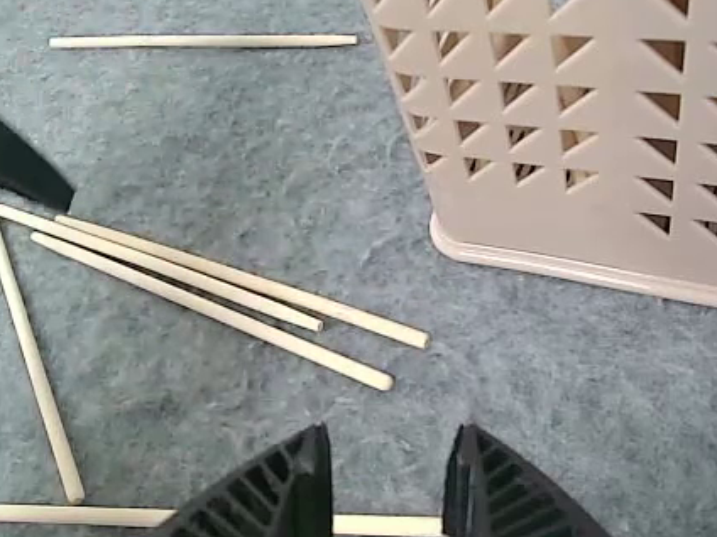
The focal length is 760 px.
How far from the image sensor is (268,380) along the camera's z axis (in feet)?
0.896

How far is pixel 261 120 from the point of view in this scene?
36.6 cm

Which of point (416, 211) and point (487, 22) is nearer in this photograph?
point (487, 22)

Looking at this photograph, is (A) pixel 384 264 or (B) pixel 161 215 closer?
(A) pixel 384 264

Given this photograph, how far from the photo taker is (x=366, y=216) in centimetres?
30.8

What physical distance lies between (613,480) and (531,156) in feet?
0.319

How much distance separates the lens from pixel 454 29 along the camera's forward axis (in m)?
0.193

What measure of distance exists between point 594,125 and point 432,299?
9.5cm

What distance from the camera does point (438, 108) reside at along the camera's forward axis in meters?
0.218

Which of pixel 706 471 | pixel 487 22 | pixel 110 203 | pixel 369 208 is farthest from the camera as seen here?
pixel 110 203

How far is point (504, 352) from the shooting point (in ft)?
0.830

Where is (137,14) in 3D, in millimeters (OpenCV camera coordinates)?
(-128, -148, 460)

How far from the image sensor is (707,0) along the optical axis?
0.527 feet

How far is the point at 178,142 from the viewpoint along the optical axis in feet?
1.228

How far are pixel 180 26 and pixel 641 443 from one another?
34.1 centimetres

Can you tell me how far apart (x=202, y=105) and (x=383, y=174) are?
11.8 cm

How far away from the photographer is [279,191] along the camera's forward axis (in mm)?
332

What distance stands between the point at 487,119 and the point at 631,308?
0.084m

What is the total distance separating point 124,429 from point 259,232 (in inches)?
3.77

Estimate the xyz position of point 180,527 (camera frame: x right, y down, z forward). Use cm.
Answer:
(-2.4, 3.4, 10.1)

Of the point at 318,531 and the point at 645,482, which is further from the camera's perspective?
the point at 645,482

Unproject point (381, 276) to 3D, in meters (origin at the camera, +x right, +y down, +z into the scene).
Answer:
(0.009, 0.003, 0.288)

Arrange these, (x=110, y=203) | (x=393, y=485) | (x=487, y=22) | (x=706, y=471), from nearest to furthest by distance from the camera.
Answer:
(x=487, y=22)
(x=706, y=471)
(x=393, y=485)
(x=110, y=203)
